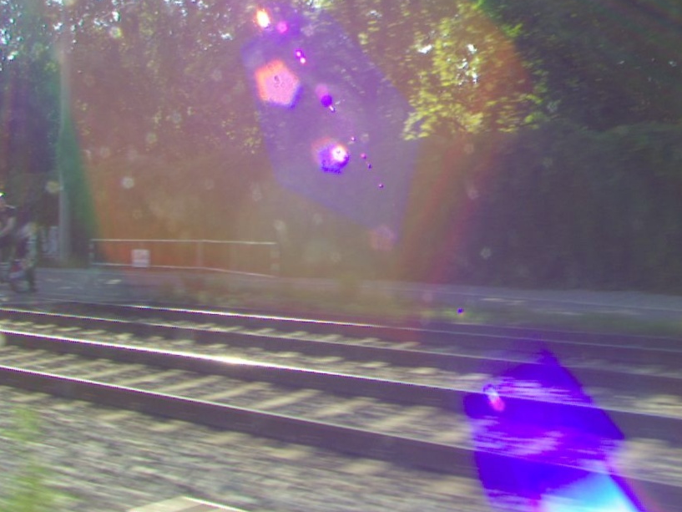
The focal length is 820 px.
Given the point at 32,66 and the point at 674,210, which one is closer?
the point at 674,210

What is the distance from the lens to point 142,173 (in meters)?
24.0

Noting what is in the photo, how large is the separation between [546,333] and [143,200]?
633 inches

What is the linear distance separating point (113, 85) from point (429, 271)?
16.7 m

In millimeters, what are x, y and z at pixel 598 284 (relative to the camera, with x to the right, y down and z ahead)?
(4939, 524, 15364)

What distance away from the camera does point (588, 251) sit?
1547cm

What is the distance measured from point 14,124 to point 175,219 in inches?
371

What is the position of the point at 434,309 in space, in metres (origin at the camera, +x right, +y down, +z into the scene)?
(1.43, 0.77, 12.38)

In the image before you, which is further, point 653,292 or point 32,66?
point 32,66

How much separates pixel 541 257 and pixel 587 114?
10.6m

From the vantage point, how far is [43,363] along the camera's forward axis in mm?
9482

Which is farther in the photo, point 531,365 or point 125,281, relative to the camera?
point 125,281

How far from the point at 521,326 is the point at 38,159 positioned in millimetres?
23872

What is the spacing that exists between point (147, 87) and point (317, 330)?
21.1m

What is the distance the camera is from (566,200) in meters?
15.7

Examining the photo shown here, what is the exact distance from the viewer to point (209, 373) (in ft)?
28.5

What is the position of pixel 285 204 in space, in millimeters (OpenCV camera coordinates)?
(-1318, -1223, 20251)

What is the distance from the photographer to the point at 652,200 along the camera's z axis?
1468cm

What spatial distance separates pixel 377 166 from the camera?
729 inches

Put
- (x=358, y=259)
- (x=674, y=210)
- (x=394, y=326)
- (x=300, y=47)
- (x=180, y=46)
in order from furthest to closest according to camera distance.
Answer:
(x=180, y=46) > (x=300, y=47) > (x=358, y=259) > (x=674, y=210) > (x=394, y=326)

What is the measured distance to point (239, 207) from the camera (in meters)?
21.4

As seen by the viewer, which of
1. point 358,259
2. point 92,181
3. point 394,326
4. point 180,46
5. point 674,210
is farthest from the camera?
point 180,46

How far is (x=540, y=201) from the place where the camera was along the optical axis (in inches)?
632
